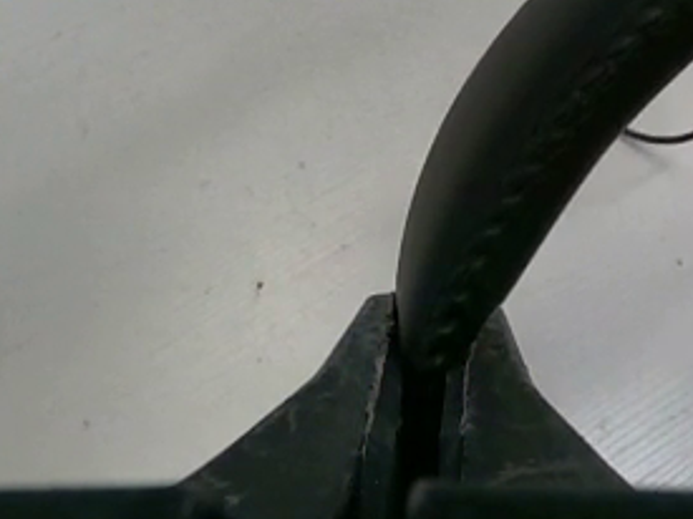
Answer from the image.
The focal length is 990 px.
| camera range to the surface at (570, 353) | 41.5 centimeters |
| straight-line distance the surface at (462, 381) to the surface at (570, 353) | 31.8 centimeters |
| the surface at (485, 245) camera distance | 10.4 centimeters |
| range to the surface at (293, 515) | 7.4 centimeters |
| the surface at (248, 416) z distance from camera | 40.1 centimeters |
